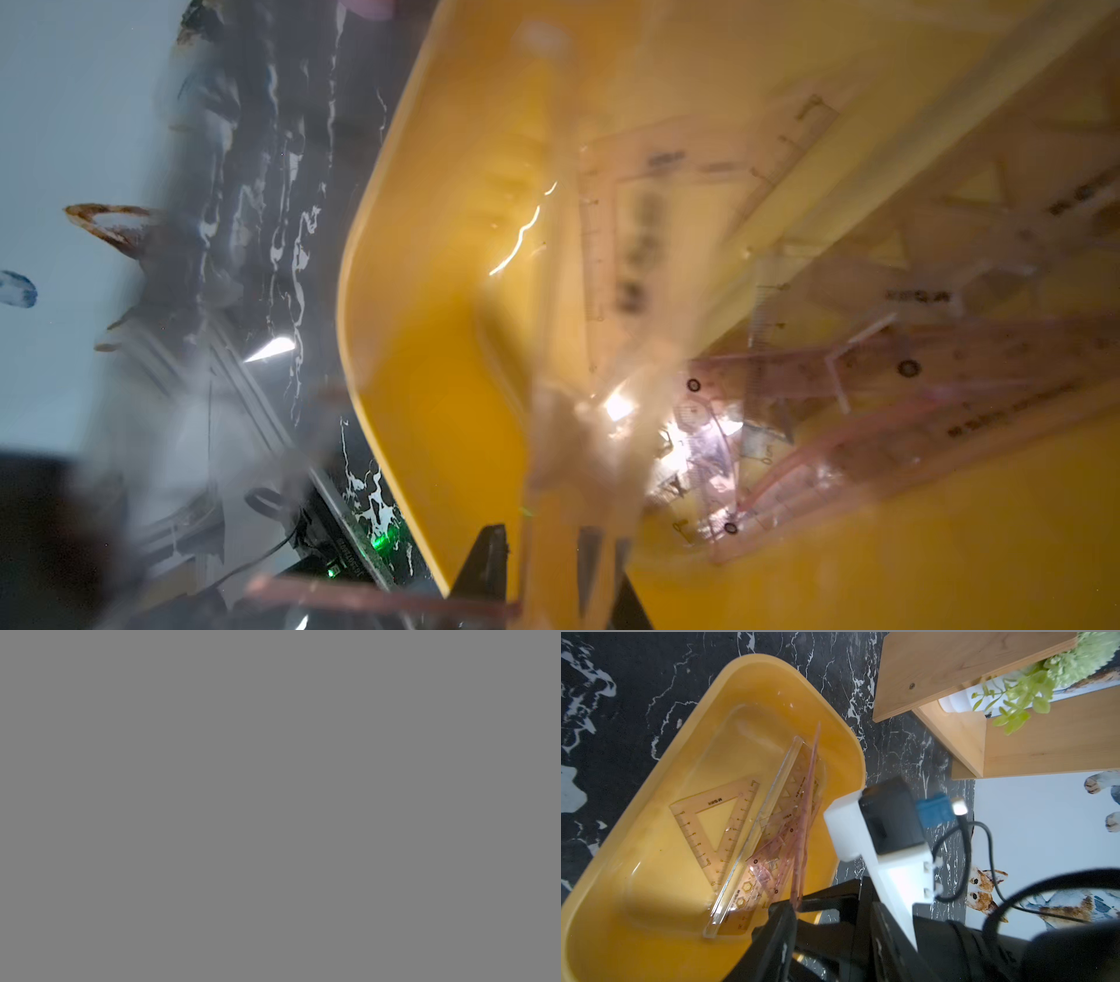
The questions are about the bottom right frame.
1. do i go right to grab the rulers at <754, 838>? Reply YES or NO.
NO.
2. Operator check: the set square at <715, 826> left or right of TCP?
left
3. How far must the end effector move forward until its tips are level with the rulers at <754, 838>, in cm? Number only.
10.6
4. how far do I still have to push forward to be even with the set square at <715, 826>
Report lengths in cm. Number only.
9.4
